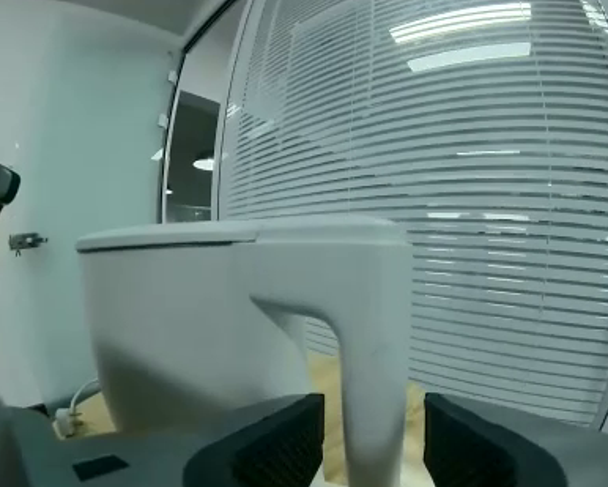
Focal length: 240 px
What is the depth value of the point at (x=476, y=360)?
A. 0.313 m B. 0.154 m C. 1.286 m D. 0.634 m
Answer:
A. 0.313 m
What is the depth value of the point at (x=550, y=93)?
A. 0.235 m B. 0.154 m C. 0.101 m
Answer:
A. 0.235 m
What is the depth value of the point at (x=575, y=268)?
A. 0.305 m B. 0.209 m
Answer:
B. 0.209 m
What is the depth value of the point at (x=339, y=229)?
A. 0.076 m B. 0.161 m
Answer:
A. 0.076 m
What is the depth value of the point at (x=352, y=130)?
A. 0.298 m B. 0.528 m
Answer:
B. 0.528 m
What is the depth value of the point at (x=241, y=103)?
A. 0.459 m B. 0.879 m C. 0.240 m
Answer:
B. 0.879 m
